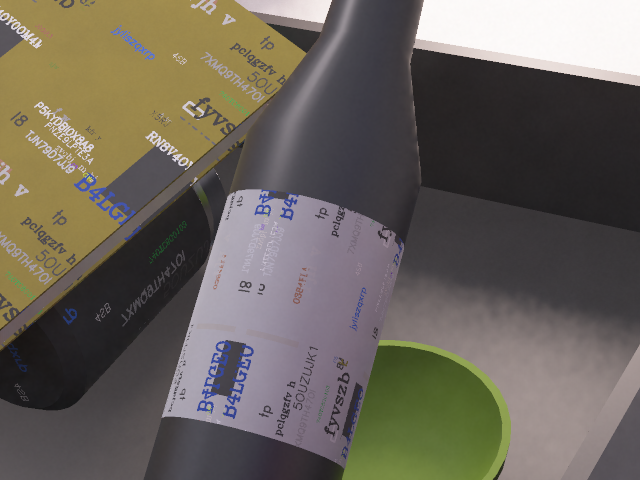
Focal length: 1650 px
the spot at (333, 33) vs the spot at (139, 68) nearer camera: the spot at (333, 33)
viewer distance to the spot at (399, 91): 53.5 cm
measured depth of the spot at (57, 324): 60.1 cm
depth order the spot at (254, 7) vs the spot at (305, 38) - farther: the spot at (254, 7)
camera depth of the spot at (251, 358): 49.8 cm
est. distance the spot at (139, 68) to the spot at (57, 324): 10.4 cm
